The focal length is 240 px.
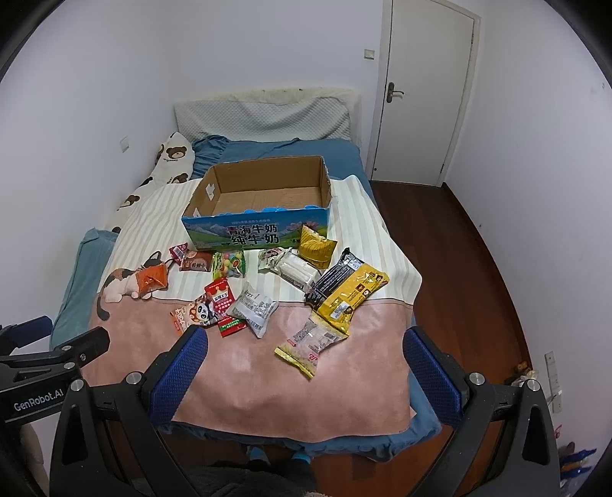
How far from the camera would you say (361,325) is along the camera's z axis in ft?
1.442

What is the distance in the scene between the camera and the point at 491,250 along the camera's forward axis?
1449 mm

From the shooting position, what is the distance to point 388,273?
0.496 m

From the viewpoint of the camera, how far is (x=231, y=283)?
19.86 inches

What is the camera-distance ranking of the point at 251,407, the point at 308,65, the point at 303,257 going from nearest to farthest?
the point at 251,407, the point at 303,257, the point at 308,65

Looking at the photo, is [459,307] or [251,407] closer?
[251,407]

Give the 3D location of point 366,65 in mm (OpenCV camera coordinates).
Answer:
(454, -1411, 1271)

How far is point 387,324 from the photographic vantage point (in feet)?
1.425

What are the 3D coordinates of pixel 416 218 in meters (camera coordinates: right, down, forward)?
(0.918, -0.324, 1.778)

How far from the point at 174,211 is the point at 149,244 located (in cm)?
14.2

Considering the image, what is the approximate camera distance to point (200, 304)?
18.63 inches

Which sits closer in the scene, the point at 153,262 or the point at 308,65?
the point at 153,262

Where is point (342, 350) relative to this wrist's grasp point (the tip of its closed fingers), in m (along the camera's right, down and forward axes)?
(0.071, 0.137, 0.287)

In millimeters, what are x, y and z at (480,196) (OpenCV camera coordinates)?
(1455, -511, 1517)

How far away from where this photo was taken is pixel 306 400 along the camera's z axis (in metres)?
0.369

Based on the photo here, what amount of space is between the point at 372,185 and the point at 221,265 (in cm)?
186.7

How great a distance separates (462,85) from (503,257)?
1444mm

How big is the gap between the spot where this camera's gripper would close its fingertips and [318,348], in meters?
0.305

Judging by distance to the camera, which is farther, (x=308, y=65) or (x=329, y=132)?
(x=329, y=132)

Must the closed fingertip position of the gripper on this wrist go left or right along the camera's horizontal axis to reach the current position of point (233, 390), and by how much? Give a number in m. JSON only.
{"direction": "left", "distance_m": 0.133}

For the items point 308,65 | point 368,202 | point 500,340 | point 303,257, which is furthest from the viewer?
point 308,65

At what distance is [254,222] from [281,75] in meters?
1.535

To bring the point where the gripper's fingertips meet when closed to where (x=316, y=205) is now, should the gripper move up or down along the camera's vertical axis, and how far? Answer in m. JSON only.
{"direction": "up", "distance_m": 0.176}

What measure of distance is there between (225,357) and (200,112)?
5.939 ft

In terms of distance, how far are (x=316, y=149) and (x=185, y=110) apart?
1100 mm

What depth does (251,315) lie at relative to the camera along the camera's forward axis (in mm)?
441

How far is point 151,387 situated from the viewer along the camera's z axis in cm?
6.9
